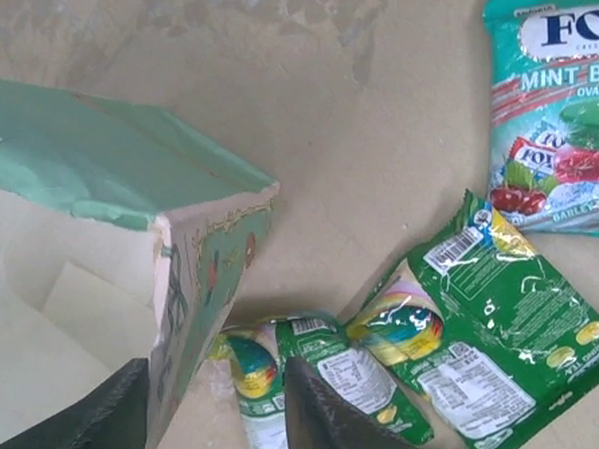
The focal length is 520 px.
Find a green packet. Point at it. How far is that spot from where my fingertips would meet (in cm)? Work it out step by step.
Where the fingertips would meet: pixel (216, 368), depth ≈ 14.8 cm
Green packet: pixel (476, 321), depth ≈ 35.2 cm
Ahead = object depth − fingertip depth = 35.2 − 14.8 = 20.4 cm
Right of the fingertips ≈ 16.4 cm
Down from the fingertips ≈ 0.3 cm
Total distance = √(ahead² + right² + down²) = √(20.4² + 16.4² + 0.3²) = 26.2 cm
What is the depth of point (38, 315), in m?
0.432
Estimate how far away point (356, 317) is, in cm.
38.1
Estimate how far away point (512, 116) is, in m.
0.328
